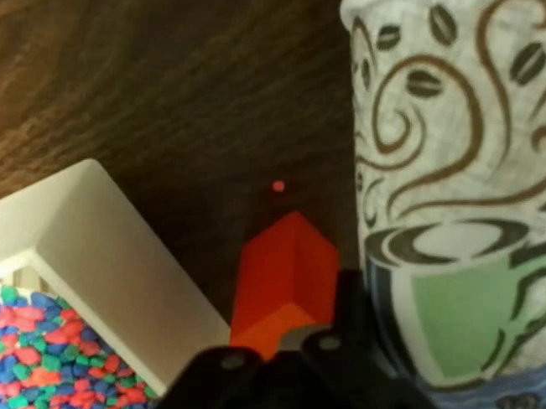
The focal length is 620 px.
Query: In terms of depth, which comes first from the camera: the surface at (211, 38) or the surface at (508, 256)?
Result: The surface at (508, 256).
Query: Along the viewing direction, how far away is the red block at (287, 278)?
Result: I'd say 209 mm.
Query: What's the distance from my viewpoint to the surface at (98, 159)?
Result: The surface at (98, 159) sits about 244 mm away.
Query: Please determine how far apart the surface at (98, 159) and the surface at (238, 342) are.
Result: Just about 91 mm.
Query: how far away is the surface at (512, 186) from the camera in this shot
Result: Maybe 114 mm.
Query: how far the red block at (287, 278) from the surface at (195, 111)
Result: It comes to 71 mm.
